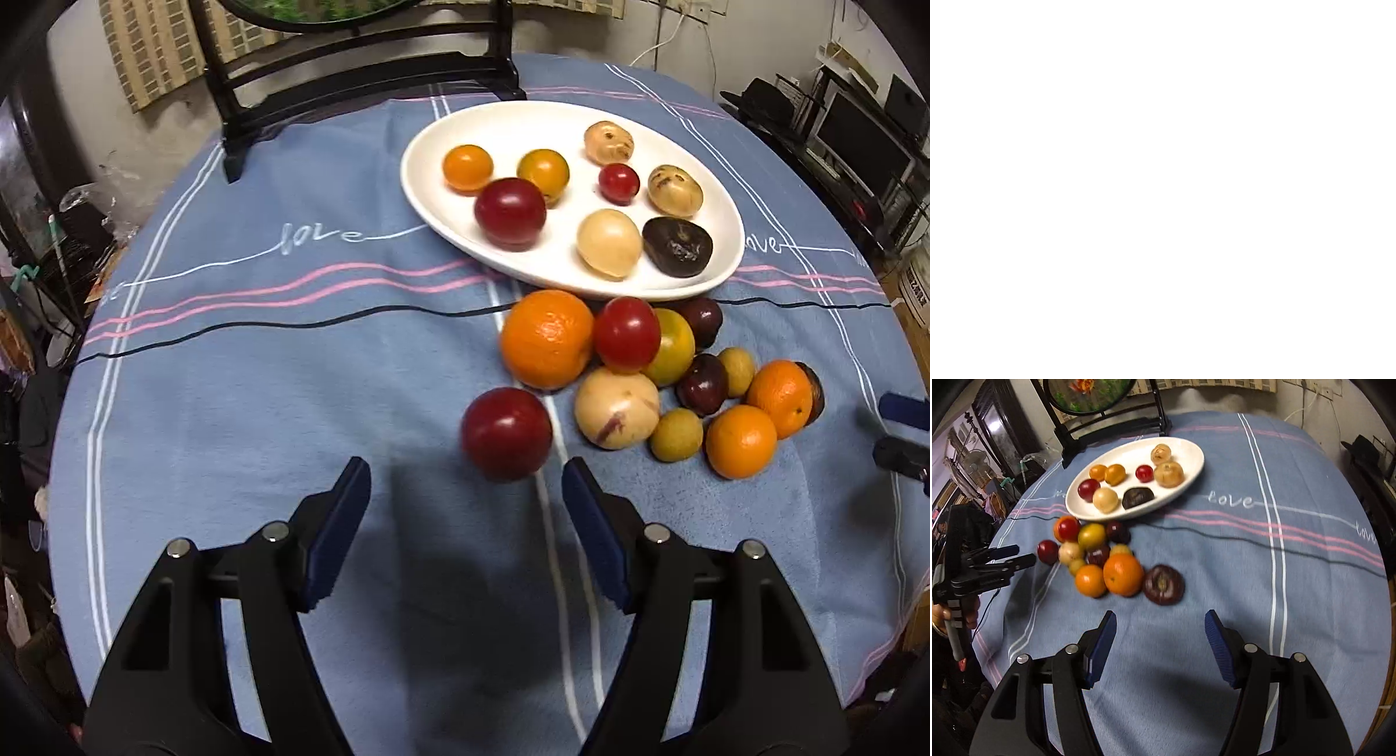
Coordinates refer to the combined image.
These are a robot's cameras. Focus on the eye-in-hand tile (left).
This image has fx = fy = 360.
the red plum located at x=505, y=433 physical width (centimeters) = 3.6
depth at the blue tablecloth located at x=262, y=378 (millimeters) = 173
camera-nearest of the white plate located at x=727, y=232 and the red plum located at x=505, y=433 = red plum
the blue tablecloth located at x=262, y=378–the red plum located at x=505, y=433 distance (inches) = 5.3
